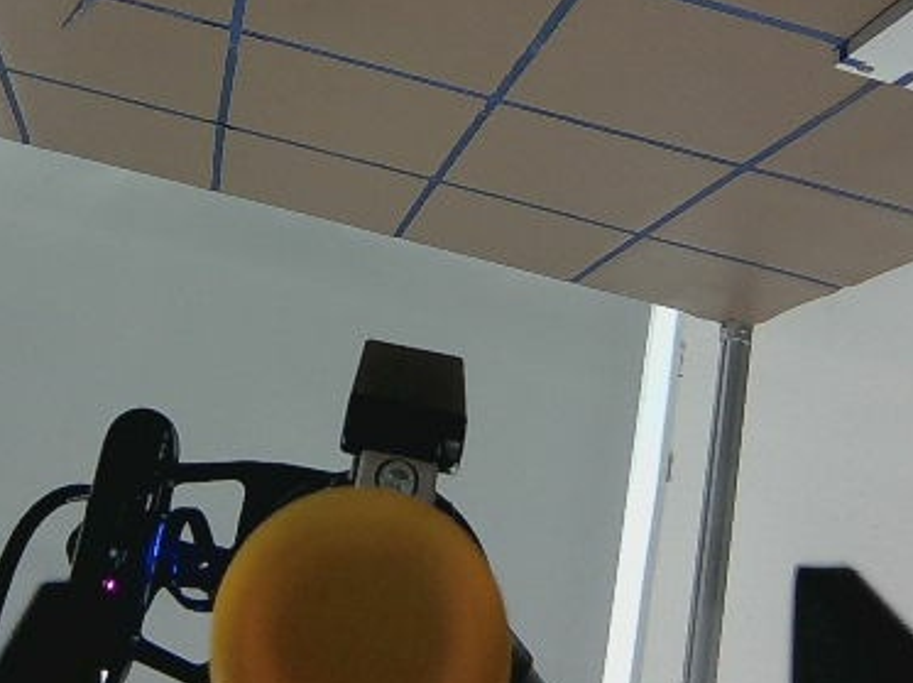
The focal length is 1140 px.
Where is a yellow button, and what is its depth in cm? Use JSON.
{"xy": [358, 610], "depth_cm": 16.1}
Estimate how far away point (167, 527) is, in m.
0.35
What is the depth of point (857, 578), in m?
0.14
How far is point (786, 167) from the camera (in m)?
1.02
